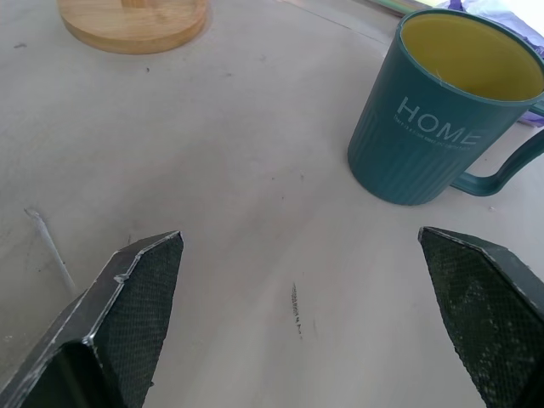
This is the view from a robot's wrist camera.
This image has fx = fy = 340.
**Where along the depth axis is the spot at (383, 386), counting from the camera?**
15.2 cm

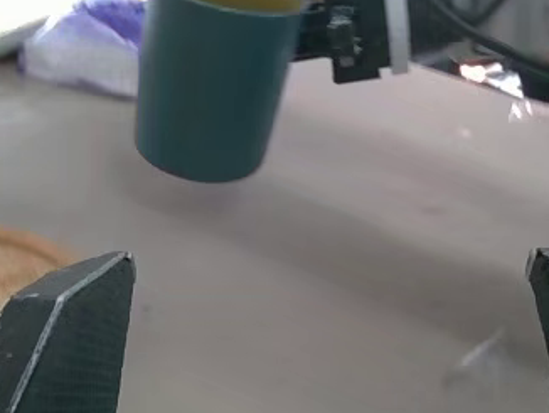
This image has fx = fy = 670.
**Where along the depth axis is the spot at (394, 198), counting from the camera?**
42.8 cm

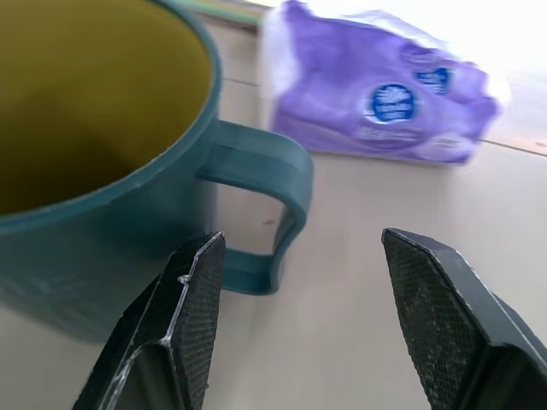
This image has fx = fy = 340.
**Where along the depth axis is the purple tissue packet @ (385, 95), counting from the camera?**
17.3 cm

